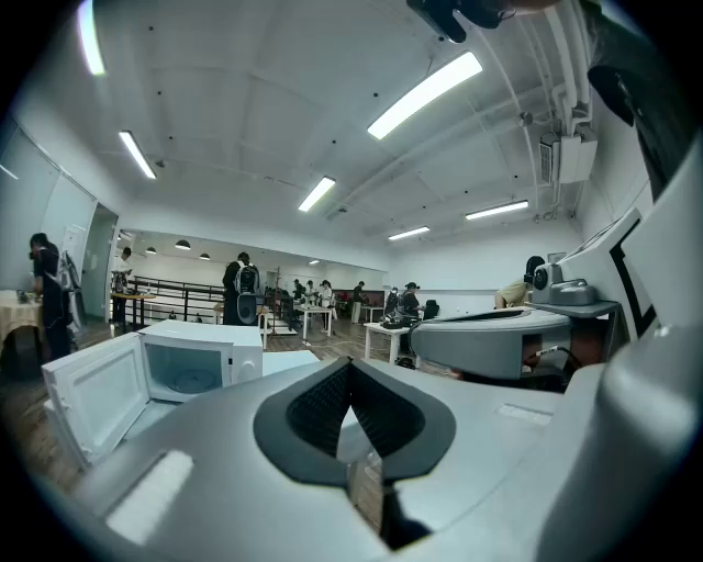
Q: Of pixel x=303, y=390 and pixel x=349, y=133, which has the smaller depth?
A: Pixel x=303, y=390 is nearer the lens.
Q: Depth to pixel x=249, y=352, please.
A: About 0.44 meters.
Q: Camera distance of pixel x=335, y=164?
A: It's 2.77 meters away.
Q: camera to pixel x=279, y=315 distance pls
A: 4.64 meters.
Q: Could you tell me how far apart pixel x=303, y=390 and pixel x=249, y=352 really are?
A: 0.51 meters
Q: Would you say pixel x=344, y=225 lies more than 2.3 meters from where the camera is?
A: Yes
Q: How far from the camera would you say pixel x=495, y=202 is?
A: Roughly 2.82 meters from the viewpoint.
